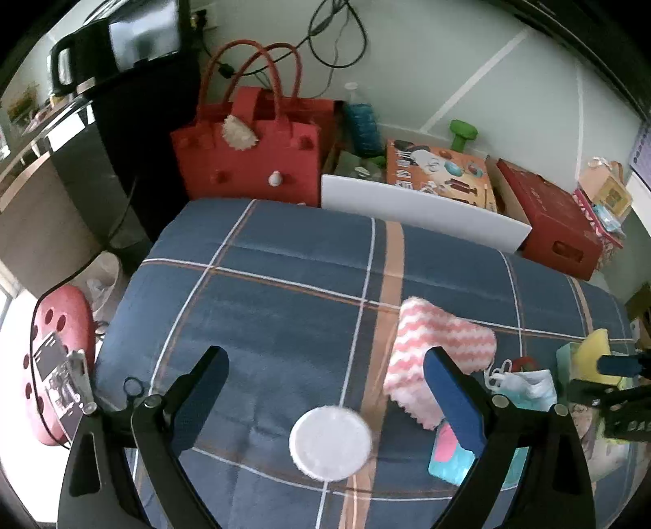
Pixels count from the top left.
* **d(the zigzag cloth at <422, 339>, the white bottle at <330, 442>):** 5 in
* **the white board at <423, 212> or the zigzag cloth at <422, 339> farther away:** The white board
* **closer to camera (the red felt bag at <248, 159> vs the white bottle at <330, 442>):** The white bottle
* **more distant of the orange toy box at <440, 175> / pixel <425, 294>:** The orange toy box at <440, 175>
* **3D dist the red felt bag at <248, 159> to the white board at <423, 212>:** 12 in
* **farther item, pixel <468, 237> vs pixel <216, 444>:** Pixel <468, 237>
* **depth to pixel <356, 223>:** 15 in
